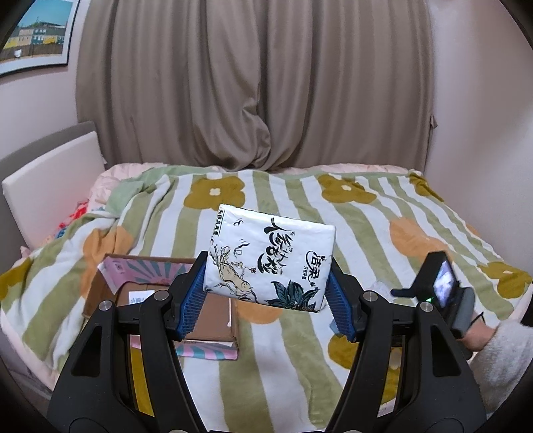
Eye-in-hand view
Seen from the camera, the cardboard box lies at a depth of 38.5 cm.
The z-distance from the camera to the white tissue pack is 9.5 cm.
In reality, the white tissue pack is 6.0 cm wide.
